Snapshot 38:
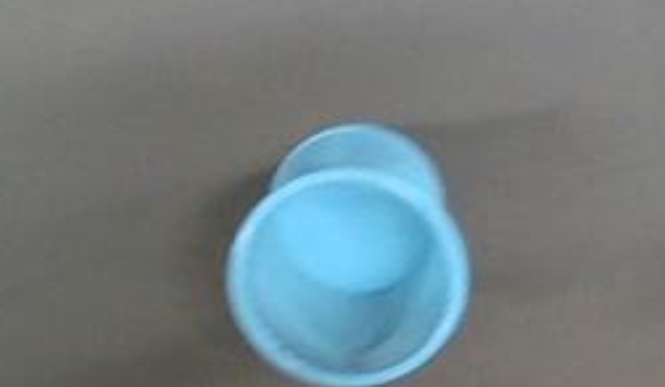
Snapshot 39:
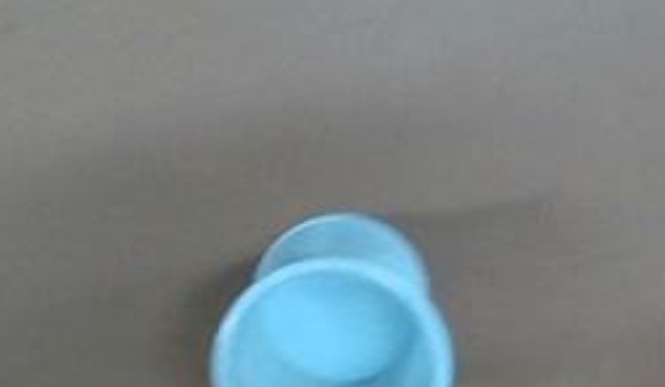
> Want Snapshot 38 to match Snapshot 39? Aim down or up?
up
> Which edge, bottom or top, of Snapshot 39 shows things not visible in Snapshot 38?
top
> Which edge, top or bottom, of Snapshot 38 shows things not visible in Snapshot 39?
bottom
